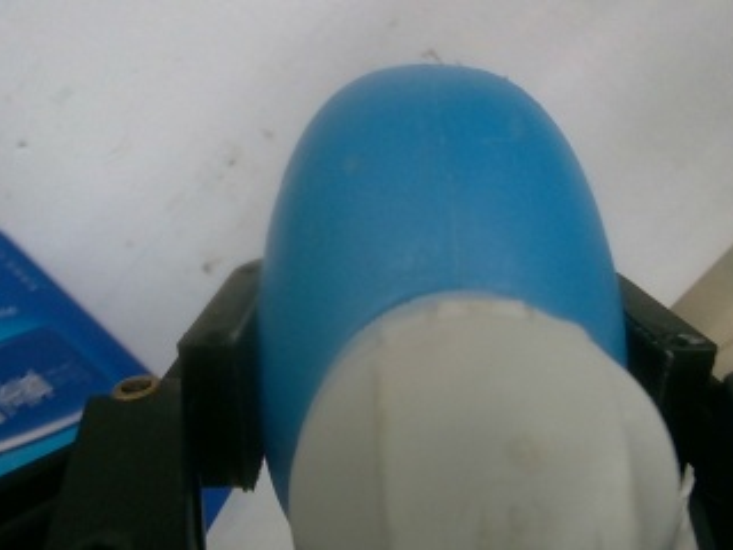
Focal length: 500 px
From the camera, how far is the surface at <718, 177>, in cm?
Around 33.6 cm

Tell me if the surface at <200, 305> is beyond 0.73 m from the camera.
No

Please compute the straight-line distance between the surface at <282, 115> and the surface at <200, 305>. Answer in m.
Around 0.145 m

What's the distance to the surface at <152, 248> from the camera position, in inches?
Around 13.9 in

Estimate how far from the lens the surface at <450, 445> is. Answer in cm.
Around 5.3 cm

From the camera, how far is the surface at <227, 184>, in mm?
Around 346 mm

